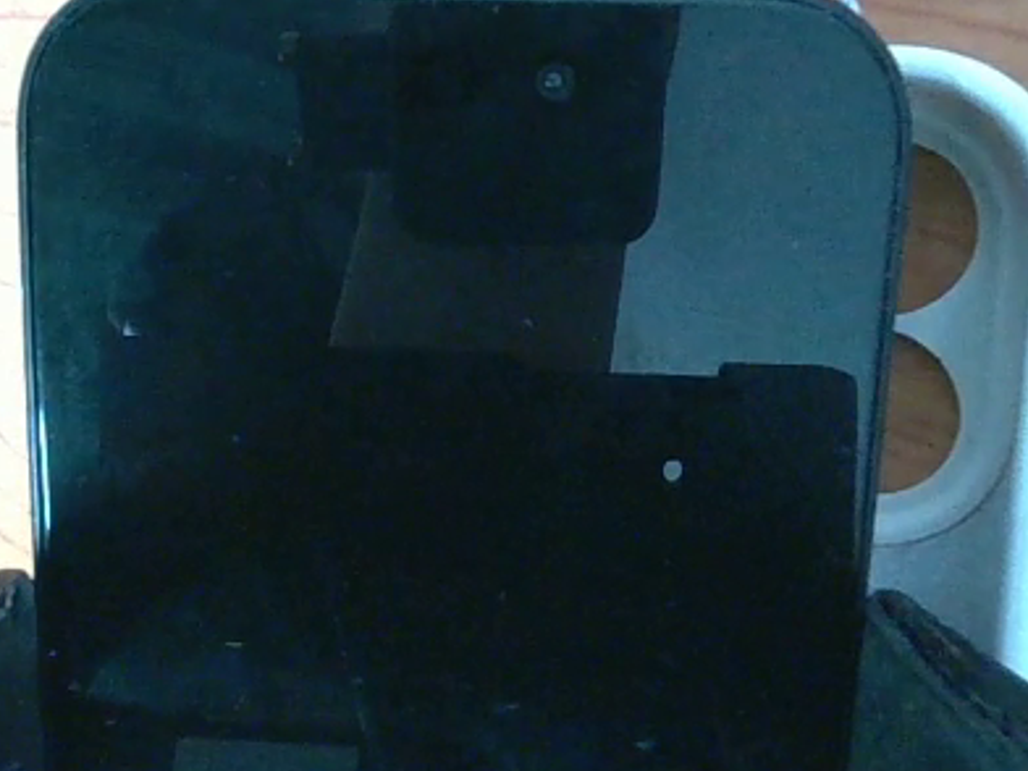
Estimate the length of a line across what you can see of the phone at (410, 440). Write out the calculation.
Real size ~ 7.0 cm
Edges: (32, 440), (877, 440)
Size in the image = 877 - 32 = 845 px
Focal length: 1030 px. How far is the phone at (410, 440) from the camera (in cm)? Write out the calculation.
Depth = focal length * real size / size in the image = 1030 * 7.0 / 845 = 8.5 cm
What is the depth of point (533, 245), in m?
0.082
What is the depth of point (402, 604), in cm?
8.6
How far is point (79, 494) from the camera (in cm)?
8.7
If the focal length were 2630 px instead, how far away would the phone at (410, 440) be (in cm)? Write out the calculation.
Depth = focal length * real size / size in the image = 2630 * 7.0 / 845 = 21.8 cm
